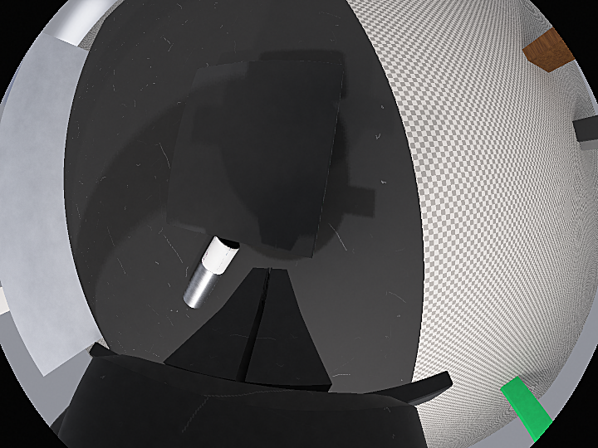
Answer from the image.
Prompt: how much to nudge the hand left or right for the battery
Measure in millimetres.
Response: left by 46 mm

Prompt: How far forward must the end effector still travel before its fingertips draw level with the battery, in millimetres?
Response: approx. 26 mm

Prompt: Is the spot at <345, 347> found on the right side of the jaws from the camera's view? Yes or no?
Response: yes

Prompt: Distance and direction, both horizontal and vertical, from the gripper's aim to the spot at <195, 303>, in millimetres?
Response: left by 65 mm, down by 50 mm

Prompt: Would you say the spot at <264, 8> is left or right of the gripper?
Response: left

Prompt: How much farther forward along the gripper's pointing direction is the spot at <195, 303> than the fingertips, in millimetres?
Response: approx. 21 mm

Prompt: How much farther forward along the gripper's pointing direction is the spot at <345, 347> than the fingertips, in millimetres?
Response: approx. 9 mm

